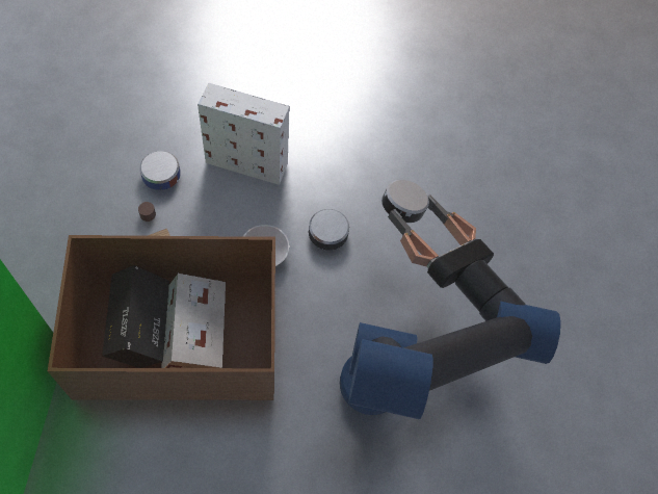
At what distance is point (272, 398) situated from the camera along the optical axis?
1.37 meters

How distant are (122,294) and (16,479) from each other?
0.36m

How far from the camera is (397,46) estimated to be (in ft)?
5.97

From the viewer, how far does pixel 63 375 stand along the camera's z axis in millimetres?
1226

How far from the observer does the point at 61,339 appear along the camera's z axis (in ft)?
4.15

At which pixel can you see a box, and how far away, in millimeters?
[244,132], 1474 millimeters

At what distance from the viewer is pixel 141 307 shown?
1.35 m

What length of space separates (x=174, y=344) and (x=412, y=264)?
0.53 meters

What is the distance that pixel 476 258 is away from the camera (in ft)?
4.32

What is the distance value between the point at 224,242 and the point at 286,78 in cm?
56.5

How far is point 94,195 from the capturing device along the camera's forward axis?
1562 millimetres

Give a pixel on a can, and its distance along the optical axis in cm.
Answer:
(405, 200), 136.7 cm

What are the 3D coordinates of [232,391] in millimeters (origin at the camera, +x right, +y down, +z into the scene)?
(-177, 264, 1327)

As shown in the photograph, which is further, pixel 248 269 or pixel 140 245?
pixel 248 269

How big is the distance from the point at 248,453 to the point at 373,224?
0.55 metres

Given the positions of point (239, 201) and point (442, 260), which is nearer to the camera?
point (442, 260)

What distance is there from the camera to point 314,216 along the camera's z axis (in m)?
1.53

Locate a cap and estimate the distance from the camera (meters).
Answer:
(147,211), 1.523 meters

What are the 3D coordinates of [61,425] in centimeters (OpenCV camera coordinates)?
(-49.4, 33.0, 132.9)

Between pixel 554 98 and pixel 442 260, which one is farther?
pixel 554 98
